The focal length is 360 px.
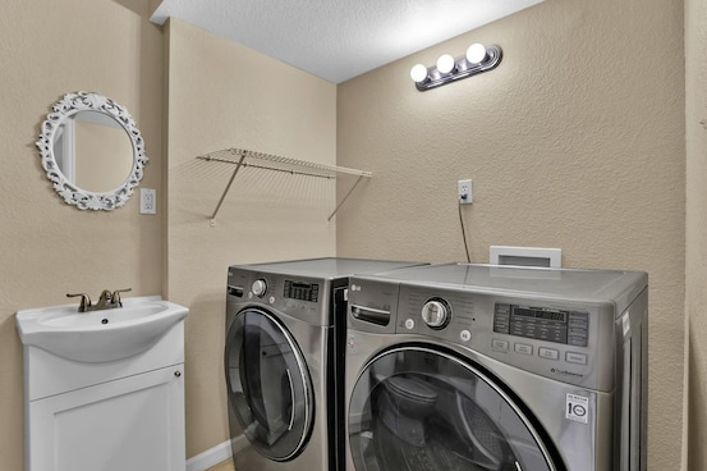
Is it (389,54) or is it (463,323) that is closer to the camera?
(463,323)

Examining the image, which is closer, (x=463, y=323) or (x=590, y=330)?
(x=590, y=330)

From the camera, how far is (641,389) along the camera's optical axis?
118 centimetres

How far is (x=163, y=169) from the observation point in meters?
1.84

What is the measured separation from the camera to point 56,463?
50.6 inches

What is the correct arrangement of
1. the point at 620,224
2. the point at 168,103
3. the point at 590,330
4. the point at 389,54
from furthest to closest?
1. the point at 389,54
2. the point at 168,103
3. the point at 620,224
4. the point at 590,330

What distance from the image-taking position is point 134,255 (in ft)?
5.74

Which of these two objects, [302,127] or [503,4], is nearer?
[503,4]

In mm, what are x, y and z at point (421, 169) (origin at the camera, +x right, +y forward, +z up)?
(397, 2114, 387)

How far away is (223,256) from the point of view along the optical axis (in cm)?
200

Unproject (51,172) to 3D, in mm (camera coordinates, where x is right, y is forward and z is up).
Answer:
(-1278, 1494, 268)

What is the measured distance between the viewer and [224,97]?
201 centimetres

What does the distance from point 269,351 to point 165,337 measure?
467 mm

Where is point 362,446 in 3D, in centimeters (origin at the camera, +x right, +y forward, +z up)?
(3, 115, -68)

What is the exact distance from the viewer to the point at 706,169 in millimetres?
859

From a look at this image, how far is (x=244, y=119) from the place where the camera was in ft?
6.88

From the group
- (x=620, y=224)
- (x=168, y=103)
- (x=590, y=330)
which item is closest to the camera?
(x=590, y=330)

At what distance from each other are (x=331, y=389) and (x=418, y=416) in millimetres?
429

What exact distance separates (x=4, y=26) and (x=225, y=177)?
1033 mm

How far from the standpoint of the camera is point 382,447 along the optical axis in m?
1.12

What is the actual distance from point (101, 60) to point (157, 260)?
3.20ft

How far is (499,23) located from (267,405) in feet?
7.05

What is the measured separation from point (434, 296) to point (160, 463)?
4.73 feet
